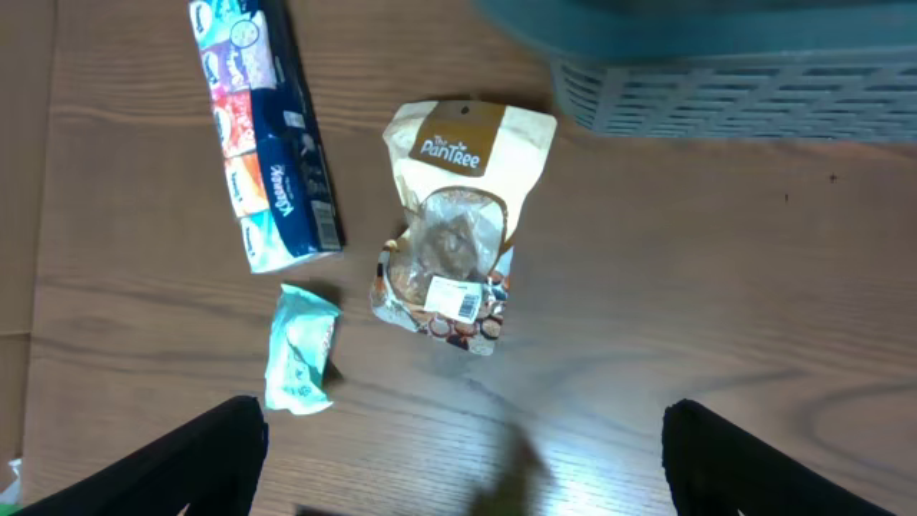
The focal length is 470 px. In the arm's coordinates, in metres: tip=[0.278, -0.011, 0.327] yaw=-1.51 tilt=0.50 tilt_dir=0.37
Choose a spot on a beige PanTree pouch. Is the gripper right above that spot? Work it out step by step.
Beige PanTree pouch: at (469, 148)
Going straight down, the gripper lands at: (521, 303)
Offset right in the picture ≈ -0.041 m
Offset up in the picture ≈ 0.132 m
Picture right, in the arm's axes = (cos(yaw), sin(yaw)) = (cos(-1.51), sin(-1.51)) = (0.061, -0.998)
Picture up, in the arm's axes = (-sin(yaw), cos(yaw)) = (0.998, 0.061)
Move = offset right × picture right + offset up × picture up = -0.041 × (0.061, -0.998) + 0.132 × (0.998, 0.061) = (0.129, 0.049) m
Target = tip + move = (0.278, -0.011) + (0.129, 0.049) = (0.407, 0.038) m
Length of the move = √(0.129² + 0.049²) = 0.138 m
Lined up (within 0.02 m)? 0.138 ≥ 0.02, so no
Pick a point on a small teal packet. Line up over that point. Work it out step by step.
Small teal packet: at (307, 314)
Going straight down, the gripper lands at: (521, 303)
Offset right in the picture ≈ -0.192 m
Offset up in the picture ≈ -0.011 m
Picture right, in the arm's axes = (cos(yaw), sin(yaw)) = (cos(-1.51), sin(-1.51)) = (0.061, -0.998)
Picture up, in the arm's axes = (-sin(yaw), cos(yaw)) = (0.998, 0.061)
Move = offset right × picture right + offset up × picture up = -0.192 × (0.061, -0.998) + (-0.011) × (0.998, 0.061) = (-0.023, 0.191) m
Target = tip + move = (0.278, -0.011) + (-0.023, 0.191) = (0.255, 0.180) m
Length of the move = √((-0.023)² + 0.191²) = 0.192 m
Lined up already (within 0.02 m)? 0.192 ≥ 0.02, so no
